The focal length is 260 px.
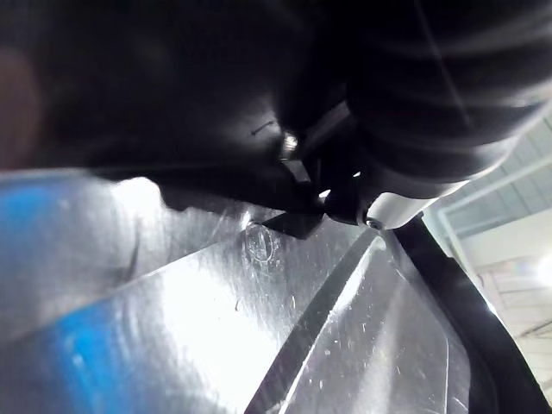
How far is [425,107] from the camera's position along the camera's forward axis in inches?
2.54

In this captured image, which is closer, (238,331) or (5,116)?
(5,116)

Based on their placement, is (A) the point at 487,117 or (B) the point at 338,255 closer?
(A) the point at 487,117

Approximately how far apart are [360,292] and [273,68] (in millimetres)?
116

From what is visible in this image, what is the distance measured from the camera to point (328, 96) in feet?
0.288

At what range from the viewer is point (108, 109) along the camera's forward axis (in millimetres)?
65

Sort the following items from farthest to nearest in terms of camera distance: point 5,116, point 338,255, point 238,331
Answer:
point 338,255 → point 238,331 → point 5,116

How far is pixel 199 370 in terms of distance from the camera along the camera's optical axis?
0.064m

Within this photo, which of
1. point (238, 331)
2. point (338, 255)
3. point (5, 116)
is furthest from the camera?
point (338, 255)

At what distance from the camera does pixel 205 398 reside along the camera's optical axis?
2.48 inches

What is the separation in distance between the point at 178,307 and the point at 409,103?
3.05 inches

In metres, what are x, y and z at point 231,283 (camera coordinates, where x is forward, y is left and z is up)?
(0.080, 0.016, -0.021)

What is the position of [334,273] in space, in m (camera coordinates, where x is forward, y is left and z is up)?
(0.125, -0.025, -0.028)

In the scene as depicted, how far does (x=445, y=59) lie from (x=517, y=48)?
0.041ft

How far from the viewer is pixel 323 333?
103 mm

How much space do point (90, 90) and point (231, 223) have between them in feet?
0.165

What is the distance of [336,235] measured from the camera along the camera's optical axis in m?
0.140

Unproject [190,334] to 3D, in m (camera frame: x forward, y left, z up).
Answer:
(0.065, 0.023, -0.030)

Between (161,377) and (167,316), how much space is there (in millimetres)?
13

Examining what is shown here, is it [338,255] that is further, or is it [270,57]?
[338,255]

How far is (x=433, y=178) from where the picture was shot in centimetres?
7.8

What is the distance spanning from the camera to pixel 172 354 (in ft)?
0.200

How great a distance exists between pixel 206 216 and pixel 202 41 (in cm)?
4.8
